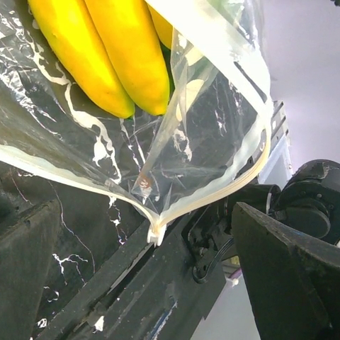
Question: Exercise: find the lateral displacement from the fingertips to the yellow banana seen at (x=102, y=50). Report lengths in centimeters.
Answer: Probably 2.8 centimeters left.

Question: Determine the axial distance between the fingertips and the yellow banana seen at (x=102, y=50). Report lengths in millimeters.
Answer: Around 105 millimeters to go.

